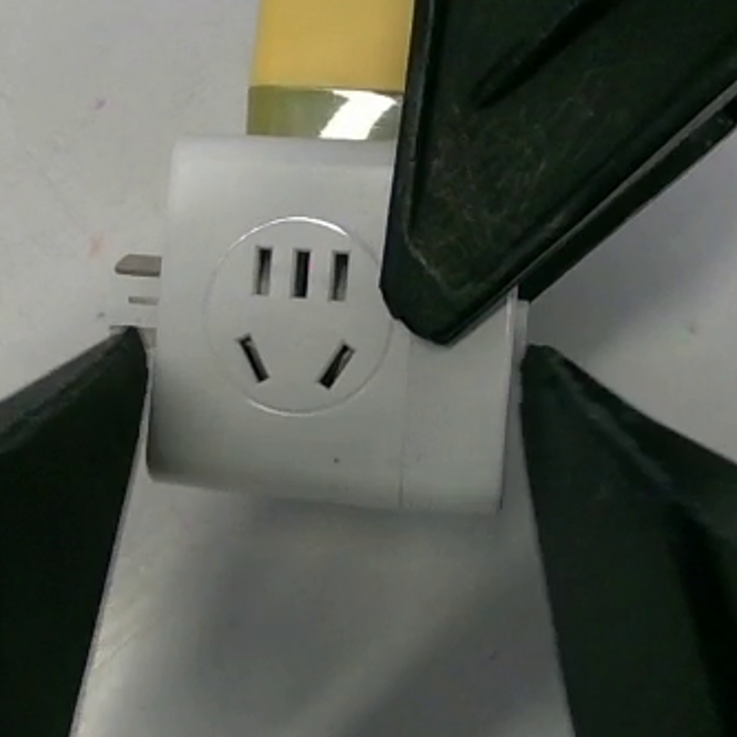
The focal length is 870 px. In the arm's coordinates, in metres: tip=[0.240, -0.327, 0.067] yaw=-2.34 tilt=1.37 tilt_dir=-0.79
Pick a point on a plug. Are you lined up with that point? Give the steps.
Plug: at (293, 390)
Spot straight below the gripper: (331, 360)
Gap right in the picture ≈ -0.007 m
Gap up in the picture ≈ -0.010 m
Picture right, in the arm's axes = (cos(yaw), sin(yaw)) = (cos(-2.34), sin(-2.34)) = (-0.696, -0.718)
Picture up, in the arm's axes = (-sin(yaw), cos(yaw)) = (0.718, -0.696)
Move = gap right · picture right + gap up · picture up = -0.007 · (-0.696, -0.718) + (-0.010) · (0.718, -0.696) = (-0.002, 0.012) m
Goal = tip + move = (0.240, -0.327) + (-0.002, 0.012) = (0.238, -0.315) m
Distance to move = √((-0.002)² + 0.012²) = 0.012 m
Lined up (within 0.02 m)? 0.012 < 0.02, so yes
